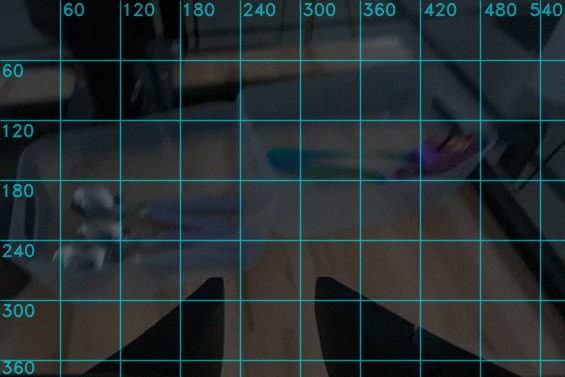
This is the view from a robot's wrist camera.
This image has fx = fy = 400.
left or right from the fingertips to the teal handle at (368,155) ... right
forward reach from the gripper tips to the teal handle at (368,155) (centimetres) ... 33
